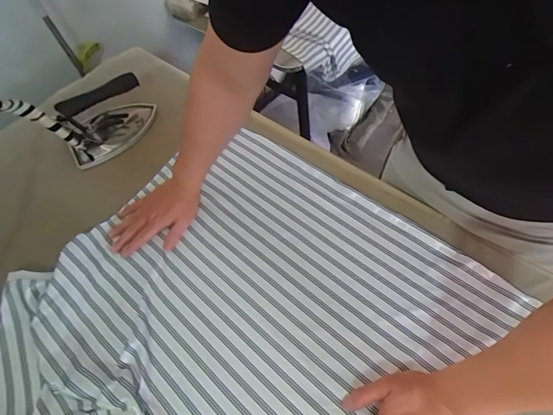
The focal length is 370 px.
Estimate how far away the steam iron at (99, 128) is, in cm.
76.3
